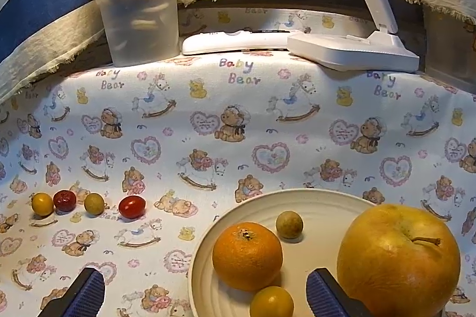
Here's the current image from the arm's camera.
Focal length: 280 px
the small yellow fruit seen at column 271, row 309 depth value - 15.2 cm
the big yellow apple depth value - 11.3 cm
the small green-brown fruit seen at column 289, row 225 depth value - 22.4 cm
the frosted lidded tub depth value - 22.1 cm
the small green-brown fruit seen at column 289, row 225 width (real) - 2.4 cm
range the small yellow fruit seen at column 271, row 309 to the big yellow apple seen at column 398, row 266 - 7.8 cm
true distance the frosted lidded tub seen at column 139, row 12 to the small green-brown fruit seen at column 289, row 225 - 24.5 cm
